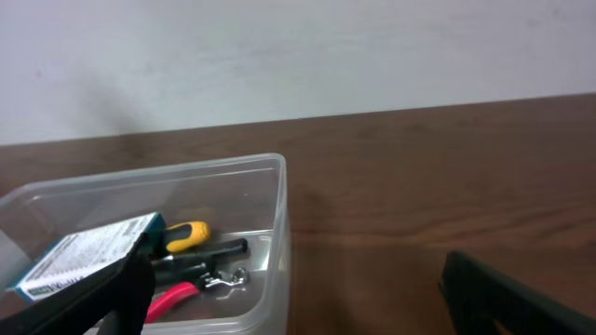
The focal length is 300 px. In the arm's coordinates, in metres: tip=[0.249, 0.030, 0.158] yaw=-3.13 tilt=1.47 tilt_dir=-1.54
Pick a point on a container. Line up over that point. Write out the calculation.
Container: at (224, 192)
Going straight down, the gripper lands: below the picture
Offset right in the picture ≈ -0.099 m
Offset up in the picture ≈ 0.210 m
Picture right, in the arm's axes = (cos(yaw), sin(yaw)) = (cos(-3.13), sin(-3.13)) = (-1.000, -0.012)
Picture up, in the arm's axes = (-sin(yaw), cos(yaw)) = (0.012, -1.000)
Move = offset right × picture right + offset up × picture up = -0.099 × (-1.000, -0.012) + 0.210 × (0.012, -1.000) = (0.102, -0.209) m
Goal = tip + move = (0.249, 0.030) + (0.102, -0.209) = (0.351, -0.179) m
Distance to move = √(0.102² + (-0.209)²) = 0.233 m
Lined up before the move (within 0.02 m)? 0.233 ≥ 0.02, so no
